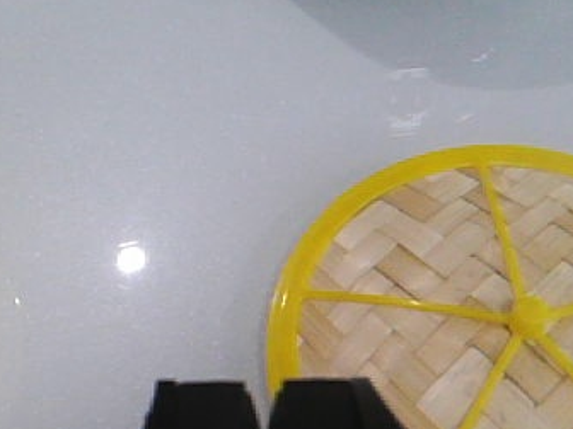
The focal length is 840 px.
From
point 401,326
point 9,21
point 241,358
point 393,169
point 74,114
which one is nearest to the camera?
point 401,326

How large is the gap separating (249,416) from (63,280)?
0.336 metres

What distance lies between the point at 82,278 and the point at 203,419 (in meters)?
0.336

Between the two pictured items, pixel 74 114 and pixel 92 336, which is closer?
pixel 92 336

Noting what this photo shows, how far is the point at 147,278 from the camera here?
0.427 m

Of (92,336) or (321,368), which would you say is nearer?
(321,368)

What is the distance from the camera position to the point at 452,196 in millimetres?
414

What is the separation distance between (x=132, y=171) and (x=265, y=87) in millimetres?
93

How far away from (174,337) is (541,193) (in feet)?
0.628

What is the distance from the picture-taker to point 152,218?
0.447 metres

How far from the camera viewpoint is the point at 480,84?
48.5cm

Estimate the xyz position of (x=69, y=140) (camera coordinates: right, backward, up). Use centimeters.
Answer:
(-12.5, -47.8, 4.3)

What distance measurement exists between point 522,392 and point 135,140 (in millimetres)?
251

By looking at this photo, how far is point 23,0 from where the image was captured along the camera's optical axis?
54.2 centimetres

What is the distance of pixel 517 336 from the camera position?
0.357 m

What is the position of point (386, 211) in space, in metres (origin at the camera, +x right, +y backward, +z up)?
(0.049, -0.414, 0.001)

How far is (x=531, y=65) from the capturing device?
19.31 inches

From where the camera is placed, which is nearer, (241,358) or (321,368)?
(321,368)

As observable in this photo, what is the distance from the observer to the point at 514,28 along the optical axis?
0.506m

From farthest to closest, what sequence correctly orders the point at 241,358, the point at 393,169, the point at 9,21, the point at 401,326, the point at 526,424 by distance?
the point at 9,21 → the point at 393,169 → the point at 241,358 → the point at 401,326 → the point at 526,424

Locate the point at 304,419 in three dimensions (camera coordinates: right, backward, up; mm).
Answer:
(2, -111, -27)

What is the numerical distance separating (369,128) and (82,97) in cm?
17.0

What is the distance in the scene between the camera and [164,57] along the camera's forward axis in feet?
1.672
